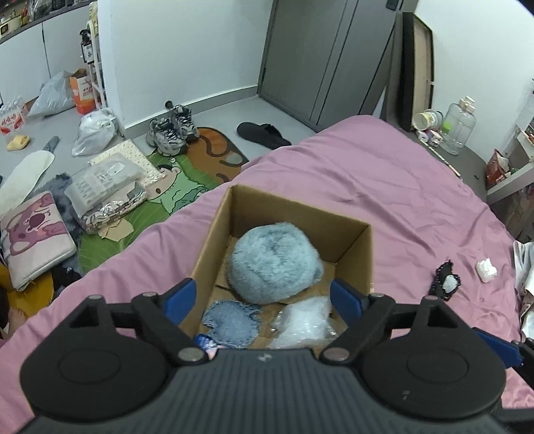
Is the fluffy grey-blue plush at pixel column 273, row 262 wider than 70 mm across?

Yes.

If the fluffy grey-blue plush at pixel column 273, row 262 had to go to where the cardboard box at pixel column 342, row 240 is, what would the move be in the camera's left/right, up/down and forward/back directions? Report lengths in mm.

Right 78 mm, then up 17 mm, then forward 40 mm.

